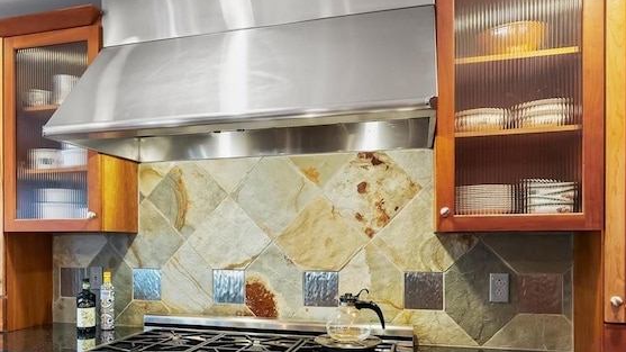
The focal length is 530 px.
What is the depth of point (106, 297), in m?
2.441
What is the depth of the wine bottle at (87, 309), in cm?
230.3
